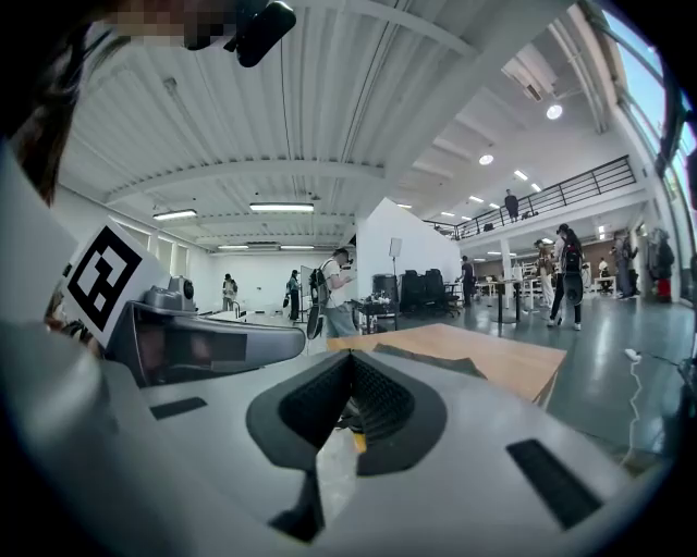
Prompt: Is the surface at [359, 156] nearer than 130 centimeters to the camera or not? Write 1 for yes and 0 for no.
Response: 0

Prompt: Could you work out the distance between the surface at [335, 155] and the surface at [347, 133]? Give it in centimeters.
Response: About 41.5 centimeters apart.

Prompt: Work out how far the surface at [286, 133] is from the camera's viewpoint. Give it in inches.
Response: About 60.7 inches from the camera.

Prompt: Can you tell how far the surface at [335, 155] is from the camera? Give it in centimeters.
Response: Maybe 200.5 centimeters.

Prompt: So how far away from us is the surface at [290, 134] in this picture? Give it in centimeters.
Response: Looks like 156.7 centimeters.

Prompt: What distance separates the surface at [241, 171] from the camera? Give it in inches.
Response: 73.2 inches or so.

